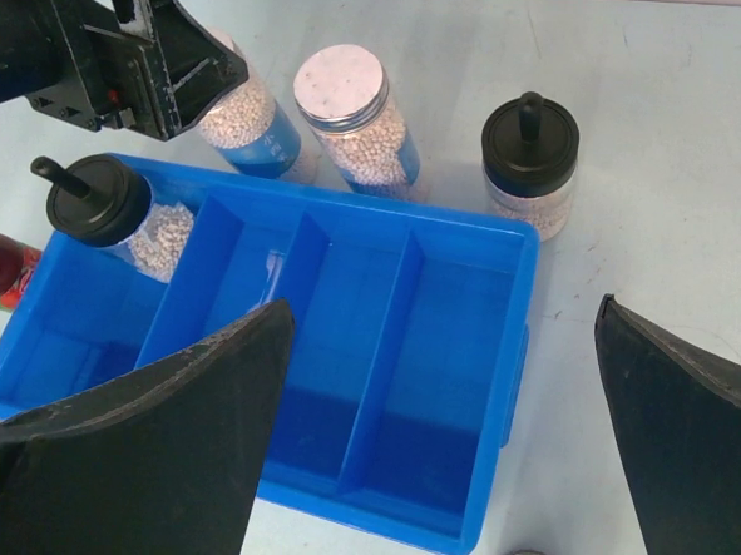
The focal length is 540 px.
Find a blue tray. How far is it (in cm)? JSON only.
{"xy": [404, 278], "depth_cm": 38.5}
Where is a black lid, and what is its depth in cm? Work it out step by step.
Position in the image: (529, 129)
Opposite edges: (482, 144), (577, 144)
Size in pixels = 577 - 482 = 95 px
Physical size ≈ 5.9 cm
Distance from the camera = focal length * physical size / size in pixels = 540 * 5.9 / 95 = 33.5 cm
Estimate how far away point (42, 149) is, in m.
0.532
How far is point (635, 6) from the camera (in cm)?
49.3
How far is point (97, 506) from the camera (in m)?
0.067
